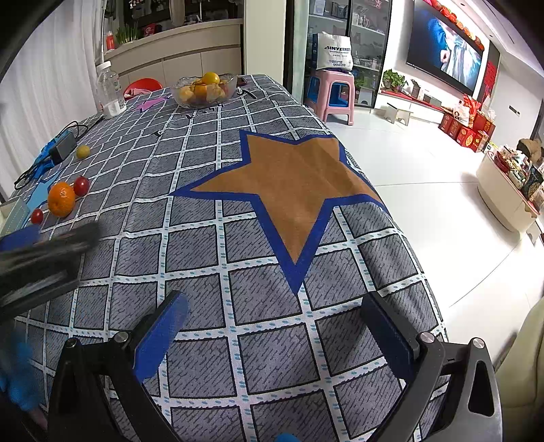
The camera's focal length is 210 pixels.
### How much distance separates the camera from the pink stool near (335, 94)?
144.8 cm

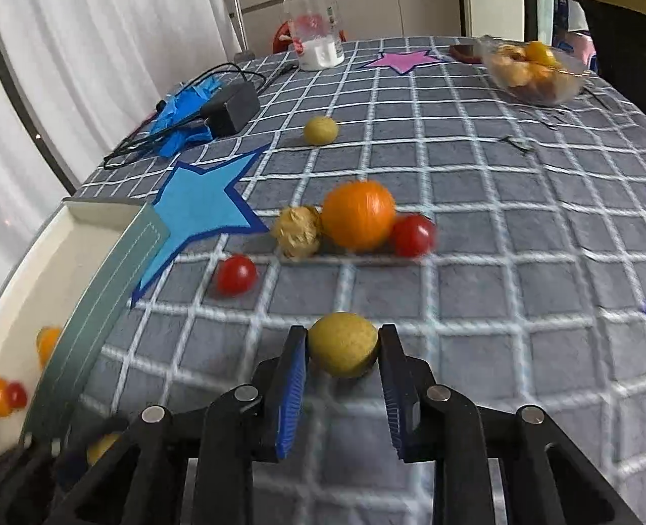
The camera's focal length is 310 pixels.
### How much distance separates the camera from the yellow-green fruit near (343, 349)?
10.5 cm

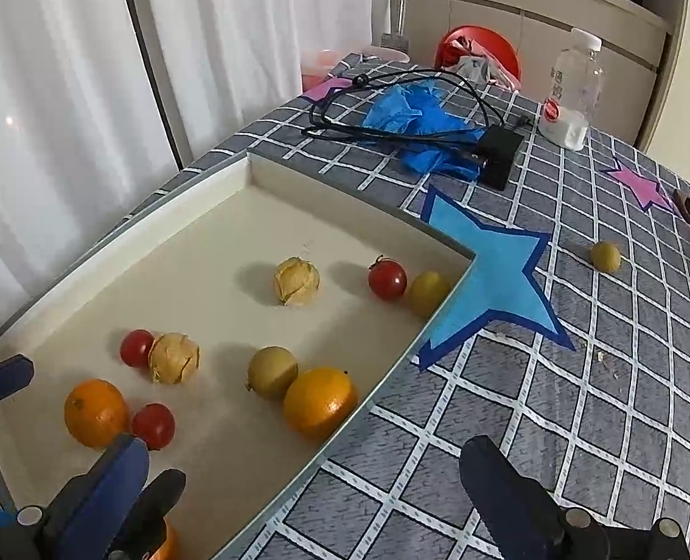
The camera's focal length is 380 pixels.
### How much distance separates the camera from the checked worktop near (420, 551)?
13.9 cm

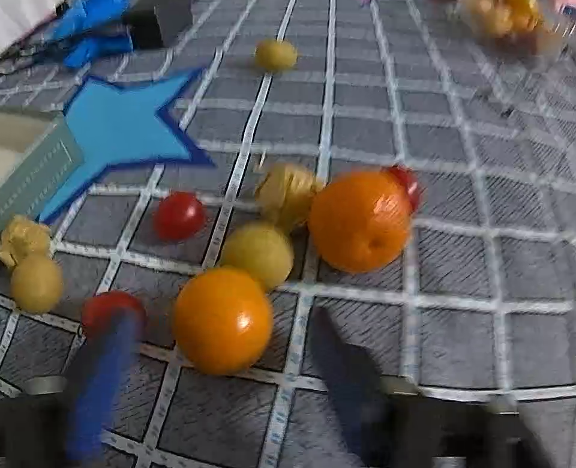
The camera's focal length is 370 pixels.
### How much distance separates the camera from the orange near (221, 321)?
10.5 cm

